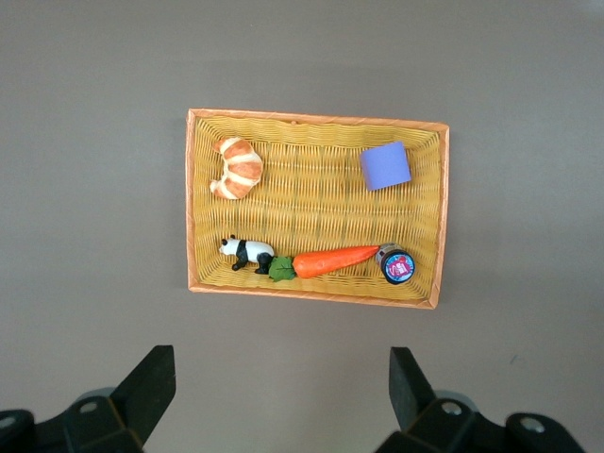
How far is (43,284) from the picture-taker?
648mm

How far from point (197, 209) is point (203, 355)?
0.873 feet

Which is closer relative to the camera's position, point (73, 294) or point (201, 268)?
point (201, 268)

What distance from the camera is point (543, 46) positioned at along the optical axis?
22.72 inches

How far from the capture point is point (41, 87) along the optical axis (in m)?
0.611

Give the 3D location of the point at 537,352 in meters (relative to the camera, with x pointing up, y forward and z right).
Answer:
(-0.212, 0.631, 0.404)

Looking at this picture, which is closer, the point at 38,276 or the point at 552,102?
the point at 552,102

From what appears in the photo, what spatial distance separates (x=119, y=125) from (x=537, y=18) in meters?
0.700

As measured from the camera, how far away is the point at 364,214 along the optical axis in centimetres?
61.1

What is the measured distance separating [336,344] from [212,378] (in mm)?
231

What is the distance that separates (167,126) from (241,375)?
450 mm

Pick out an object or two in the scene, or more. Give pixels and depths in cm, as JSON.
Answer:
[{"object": "croissant", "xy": [238, 169], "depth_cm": 56.5}]

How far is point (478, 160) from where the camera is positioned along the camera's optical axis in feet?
1.967

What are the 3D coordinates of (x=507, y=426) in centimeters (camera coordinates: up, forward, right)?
(-5.3, 9.7, 5.4)

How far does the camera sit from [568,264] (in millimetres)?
613

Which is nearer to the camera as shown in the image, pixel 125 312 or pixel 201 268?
pixel 201 268

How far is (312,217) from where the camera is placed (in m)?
0.617

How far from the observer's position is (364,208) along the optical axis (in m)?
0.610
